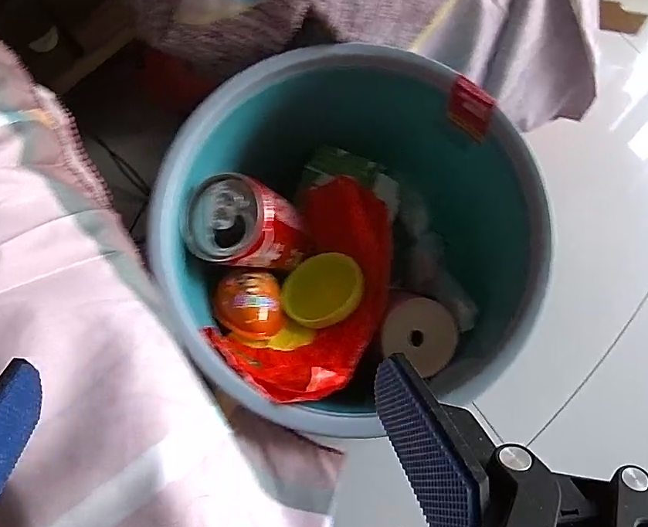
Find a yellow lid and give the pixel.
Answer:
[322,290]

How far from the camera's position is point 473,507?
2.83 inches

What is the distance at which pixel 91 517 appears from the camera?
0.503ft

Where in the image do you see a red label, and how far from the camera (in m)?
(471, 110), 0.282 m

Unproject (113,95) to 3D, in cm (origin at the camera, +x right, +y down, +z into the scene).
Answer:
(-33.0, -27.3, 67.7)

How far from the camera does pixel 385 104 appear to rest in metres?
0.319

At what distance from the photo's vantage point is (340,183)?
315 millimetres

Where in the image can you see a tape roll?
[421,336]

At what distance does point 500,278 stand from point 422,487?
224mm

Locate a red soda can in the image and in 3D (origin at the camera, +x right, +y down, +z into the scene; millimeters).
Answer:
[243,226], at (-46, -21, 271)

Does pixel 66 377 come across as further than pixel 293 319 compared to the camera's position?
No

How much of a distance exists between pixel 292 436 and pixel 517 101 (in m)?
0.446

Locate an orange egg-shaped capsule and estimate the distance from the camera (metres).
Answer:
(247, 301), 0.289 metres

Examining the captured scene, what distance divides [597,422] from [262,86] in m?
0.688

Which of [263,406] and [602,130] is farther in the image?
[602,130]

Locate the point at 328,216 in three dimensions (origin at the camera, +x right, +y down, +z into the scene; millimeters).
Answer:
(3, -31, 319)

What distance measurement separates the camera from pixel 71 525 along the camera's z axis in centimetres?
15.1

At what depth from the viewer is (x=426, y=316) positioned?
0.308 metres

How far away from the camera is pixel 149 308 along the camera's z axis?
0.209 m

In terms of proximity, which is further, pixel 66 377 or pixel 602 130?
pixel 602 130

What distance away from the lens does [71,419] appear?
16.5 centimetres

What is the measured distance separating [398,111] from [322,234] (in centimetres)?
10.2

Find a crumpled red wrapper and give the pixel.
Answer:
(317, 358)
